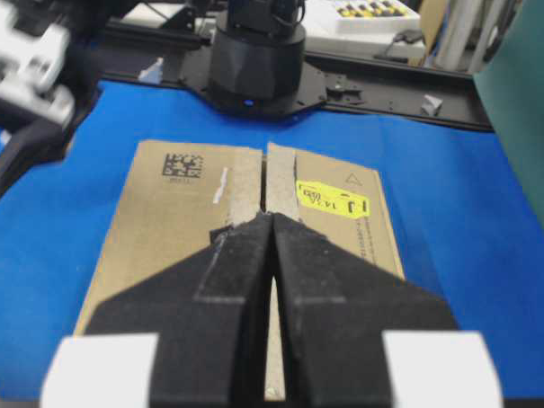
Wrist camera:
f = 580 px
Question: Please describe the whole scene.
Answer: A brown cardboard package with a yellow label and a printed square code lies on a blue surface. Dark gripper fingers with pale ends reach in from the bottom of the view. Behind the package is a black robot-like base bolted down near the edge of the surface, with more items in the background.

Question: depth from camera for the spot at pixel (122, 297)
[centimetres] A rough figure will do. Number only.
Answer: 10

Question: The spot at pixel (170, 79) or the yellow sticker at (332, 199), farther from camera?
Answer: spot at pixel (170, 79)

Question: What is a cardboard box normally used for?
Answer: Packing, storing or shipping things

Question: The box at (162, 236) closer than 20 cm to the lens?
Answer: no

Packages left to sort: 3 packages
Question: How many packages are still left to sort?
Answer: There are 3 packages left to sort.

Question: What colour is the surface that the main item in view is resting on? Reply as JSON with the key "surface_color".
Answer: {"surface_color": "blue"}

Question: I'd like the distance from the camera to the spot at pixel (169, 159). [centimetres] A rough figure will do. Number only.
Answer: 48

